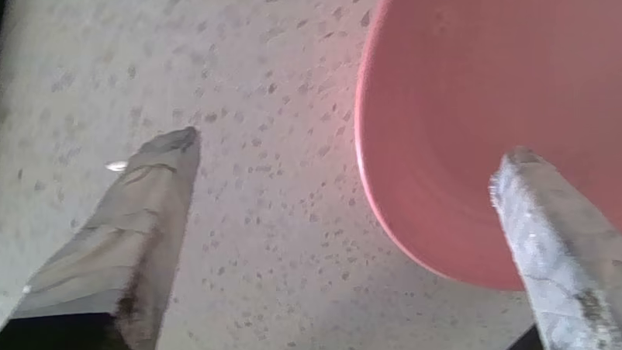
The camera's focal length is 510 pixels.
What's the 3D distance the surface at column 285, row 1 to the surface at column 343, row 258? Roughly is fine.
Best guess: 12 cm.
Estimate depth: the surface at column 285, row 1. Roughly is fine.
I'd estimate 15 cm.
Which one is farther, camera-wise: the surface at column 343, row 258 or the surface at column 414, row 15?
That's the surface at column 343, row 258.
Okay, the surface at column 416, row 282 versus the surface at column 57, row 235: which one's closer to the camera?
The surface at column 57, row 235 is closer.
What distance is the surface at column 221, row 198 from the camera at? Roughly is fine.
It's roughly 19 cm from the lens.
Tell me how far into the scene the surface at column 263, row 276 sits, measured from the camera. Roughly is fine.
The camera is 22 cm from the surface at column 263, row 276.
